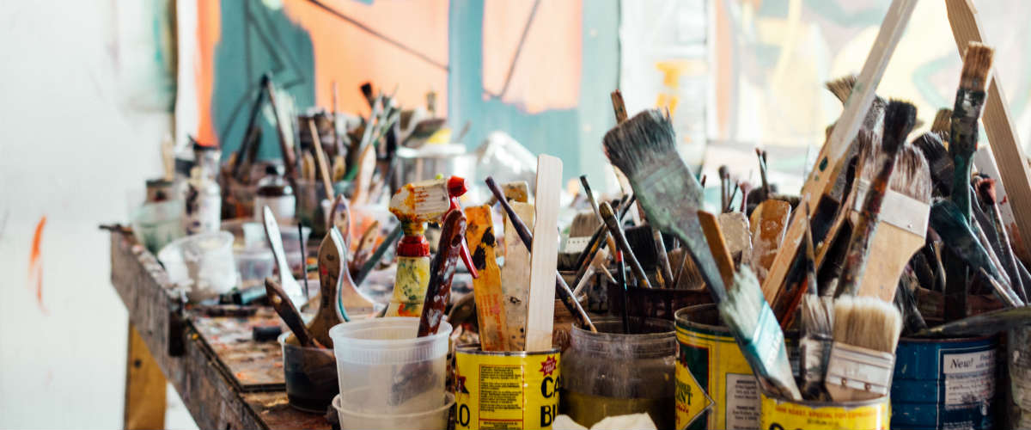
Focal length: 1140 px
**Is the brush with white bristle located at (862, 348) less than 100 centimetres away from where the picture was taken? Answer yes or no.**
yes

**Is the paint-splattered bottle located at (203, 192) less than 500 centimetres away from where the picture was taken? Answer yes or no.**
yes

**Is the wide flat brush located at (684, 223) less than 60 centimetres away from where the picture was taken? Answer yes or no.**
no

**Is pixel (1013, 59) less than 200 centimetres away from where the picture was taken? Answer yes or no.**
no

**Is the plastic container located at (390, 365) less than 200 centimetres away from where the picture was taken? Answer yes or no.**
yes

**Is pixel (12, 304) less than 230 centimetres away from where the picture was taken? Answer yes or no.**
no

